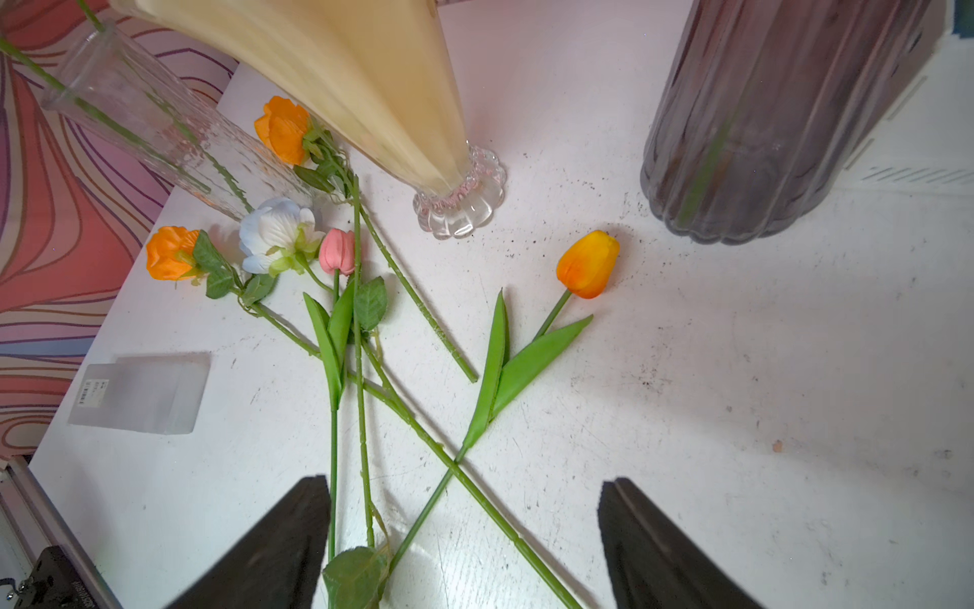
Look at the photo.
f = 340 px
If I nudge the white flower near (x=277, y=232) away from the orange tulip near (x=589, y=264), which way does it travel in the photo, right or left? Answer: left
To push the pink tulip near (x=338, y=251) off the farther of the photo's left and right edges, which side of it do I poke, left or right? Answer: left
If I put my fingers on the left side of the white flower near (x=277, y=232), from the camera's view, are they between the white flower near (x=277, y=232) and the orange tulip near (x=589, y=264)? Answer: no
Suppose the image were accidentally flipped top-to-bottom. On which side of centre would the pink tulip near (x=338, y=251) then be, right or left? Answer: left
